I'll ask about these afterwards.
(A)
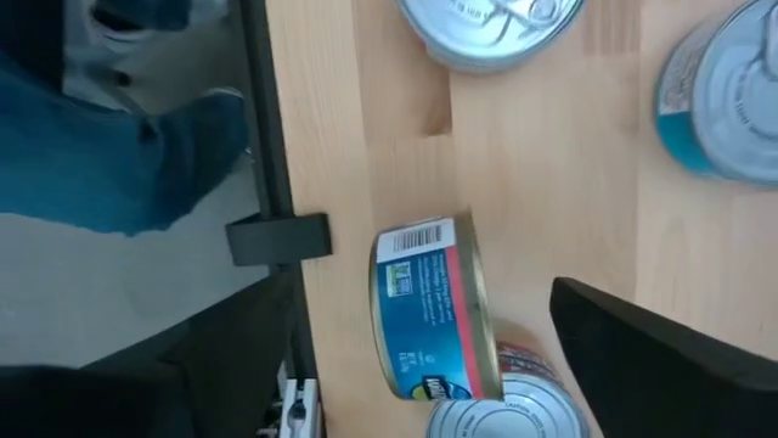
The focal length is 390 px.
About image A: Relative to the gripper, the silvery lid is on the right.
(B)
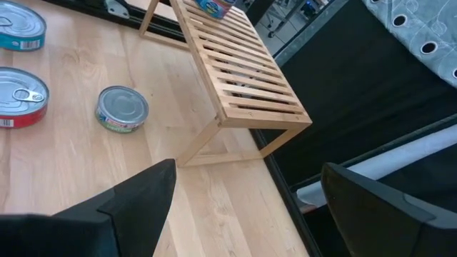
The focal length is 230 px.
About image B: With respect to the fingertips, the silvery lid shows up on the left side of the frame.
